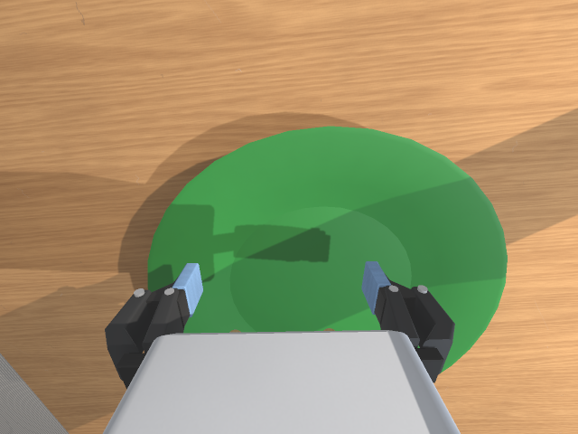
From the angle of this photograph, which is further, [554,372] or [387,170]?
[554,372]

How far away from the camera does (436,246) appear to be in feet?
0.557

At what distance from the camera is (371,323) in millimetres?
209

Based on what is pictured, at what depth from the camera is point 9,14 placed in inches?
5.04

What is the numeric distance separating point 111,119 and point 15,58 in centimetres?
5.4

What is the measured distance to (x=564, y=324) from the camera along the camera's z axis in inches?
8.33

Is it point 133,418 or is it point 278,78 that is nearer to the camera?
point 133,418

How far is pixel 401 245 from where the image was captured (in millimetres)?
177

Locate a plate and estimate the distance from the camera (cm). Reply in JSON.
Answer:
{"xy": [320, 231], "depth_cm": 17.3}

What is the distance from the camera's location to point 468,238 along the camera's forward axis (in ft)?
0.518

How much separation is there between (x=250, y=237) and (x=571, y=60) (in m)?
0.210

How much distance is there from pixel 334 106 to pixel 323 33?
0.036m

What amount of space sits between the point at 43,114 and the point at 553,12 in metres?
0.285

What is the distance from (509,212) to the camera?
0.169 metres

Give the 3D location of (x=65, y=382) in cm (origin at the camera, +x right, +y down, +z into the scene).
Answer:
(-23.4, 17.4, 25.7)

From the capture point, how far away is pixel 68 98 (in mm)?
144

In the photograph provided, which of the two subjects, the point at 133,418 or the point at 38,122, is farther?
the point at 38,122

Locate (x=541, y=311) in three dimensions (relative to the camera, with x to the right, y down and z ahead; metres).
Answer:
(0.212, 0.079, 0.206)
